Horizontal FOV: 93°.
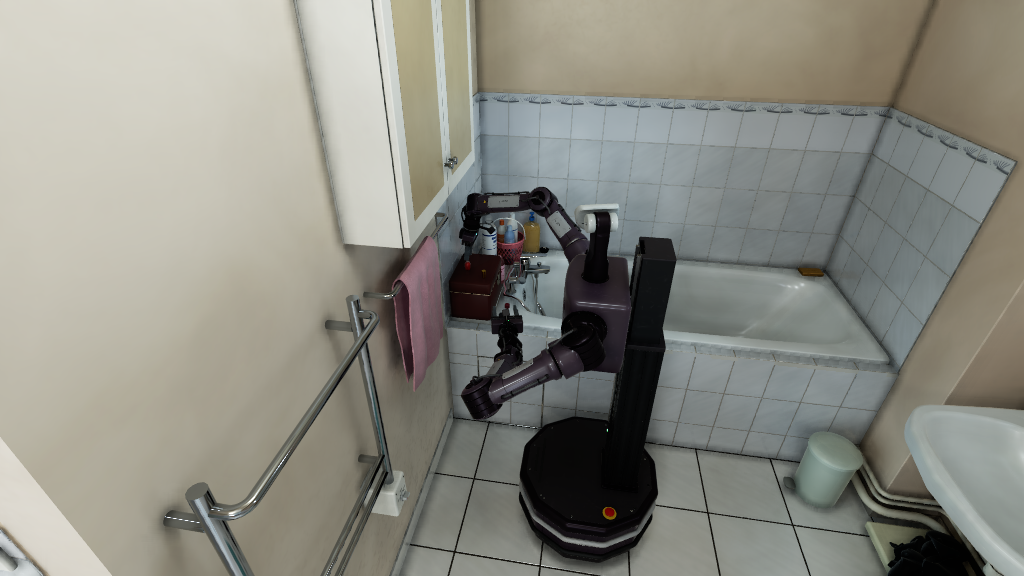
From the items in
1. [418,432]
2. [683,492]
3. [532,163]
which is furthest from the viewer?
[532,163]

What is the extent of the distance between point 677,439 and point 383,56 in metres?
2.013

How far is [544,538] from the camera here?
1.784 metres

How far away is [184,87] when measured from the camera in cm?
66.8

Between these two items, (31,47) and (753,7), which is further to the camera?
(753,7)

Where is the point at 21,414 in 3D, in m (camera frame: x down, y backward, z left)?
(0.131, -0.504, 0.508)

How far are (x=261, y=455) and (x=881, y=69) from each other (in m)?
2.584

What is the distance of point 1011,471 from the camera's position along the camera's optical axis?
1.363 metres

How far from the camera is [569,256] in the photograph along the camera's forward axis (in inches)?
64.94

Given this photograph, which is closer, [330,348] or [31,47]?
[31,47]

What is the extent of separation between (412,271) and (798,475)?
5.963 feet

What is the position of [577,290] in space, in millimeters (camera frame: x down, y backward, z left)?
(7, -1359, -183)

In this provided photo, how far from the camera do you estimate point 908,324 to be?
1839 mm

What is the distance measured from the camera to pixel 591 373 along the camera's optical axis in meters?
2.119

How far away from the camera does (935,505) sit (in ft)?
6.199

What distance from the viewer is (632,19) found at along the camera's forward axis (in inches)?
81.26

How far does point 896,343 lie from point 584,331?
146.6cm

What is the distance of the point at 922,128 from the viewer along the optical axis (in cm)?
185.9

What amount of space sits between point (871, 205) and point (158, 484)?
2.620 metres

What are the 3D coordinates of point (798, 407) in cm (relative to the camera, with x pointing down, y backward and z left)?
(49.9, -203.5, -119.6)

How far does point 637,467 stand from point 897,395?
3.539 feet

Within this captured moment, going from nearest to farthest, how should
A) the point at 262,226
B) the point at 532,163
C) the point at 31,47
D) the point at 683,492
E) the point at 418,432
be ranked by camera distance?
the point at 31,47, the point at 262,226, the point at 418,432, the point at 683,492, the point at 532,163

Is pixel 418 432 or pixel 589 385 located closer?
pixel 418 432
